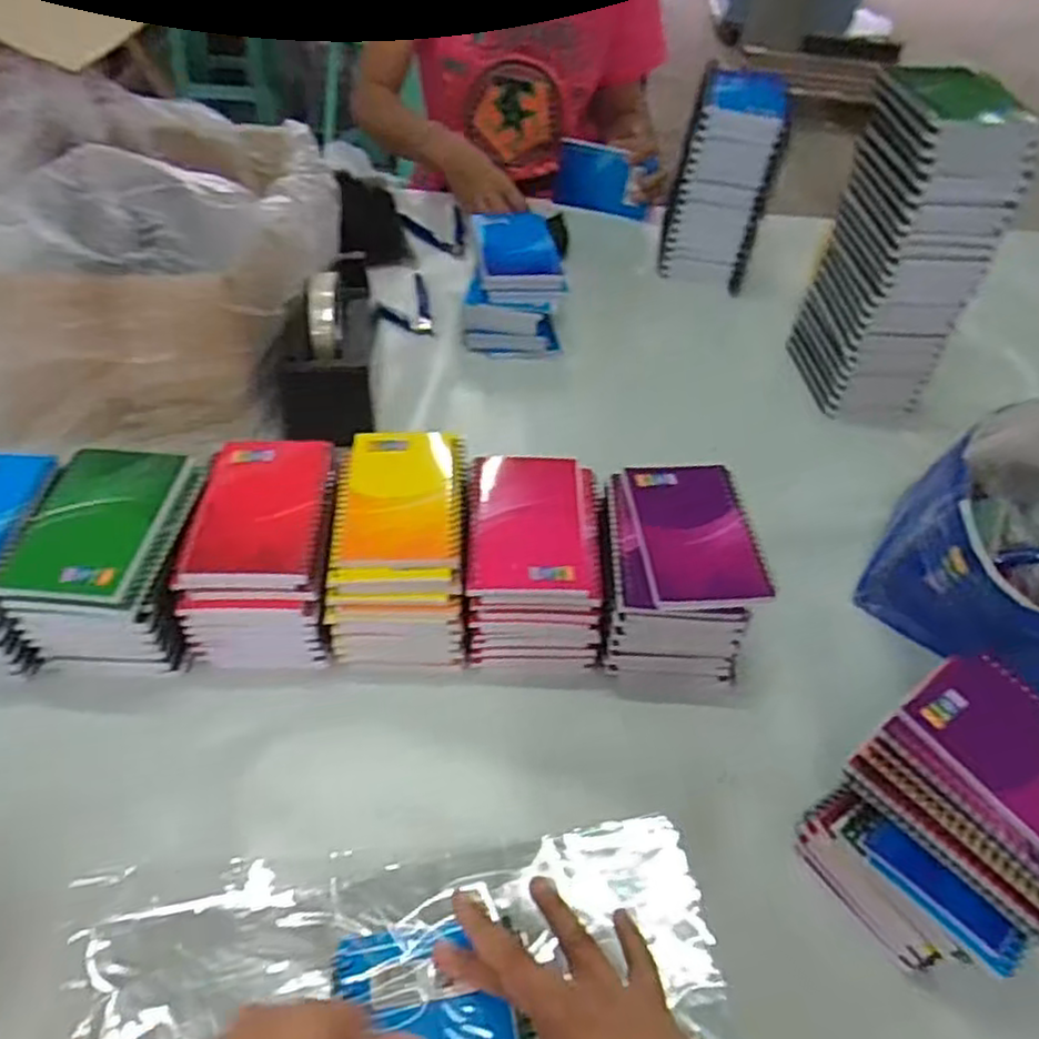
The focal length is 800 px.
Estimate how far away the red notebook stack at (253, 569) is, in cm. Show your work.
Endpoints: (253, 441), (253, 670)
Physical size: about 16.3 cm
Size in the image = 670 - 441 = 229 px
Distance = focal length * physical size / size in the image = 800 * 16.3 / 229 = 56.9 cm
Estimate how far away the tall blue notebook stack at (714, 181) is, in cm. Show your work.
Endpoints: (756, 70), (696, 279)
Physical size: about 25.0 cm
Size in the image = sqrt((756 - 696)^2 + (279 - 70)^2) = 217 px
Distance = focal length * physical size / size in the image = 800 * 25.0 / 217 = 92.2 cm
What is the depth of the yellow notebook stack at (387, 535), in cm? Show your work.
Endpoints: (396, 433), (394, 667)
Physical size: about 17.1 cm
Size in the image = sqrt((396 - 394)^2 + (667 - 433)^2) = 234 px
Distance = focal length * physical size / size in the image = 800 * 17.1 / 234 = 58.5 cm
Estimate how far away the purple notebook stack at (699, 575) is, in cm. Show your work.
Endpoints: (688, 466), (688, 680)
Physical size: about 15.4 cm
Size in the image = 680 - 466 = 214 px
Distance = focal length * physical size / size in the image = 800 * 15.4 / 214 = 57.6 cm
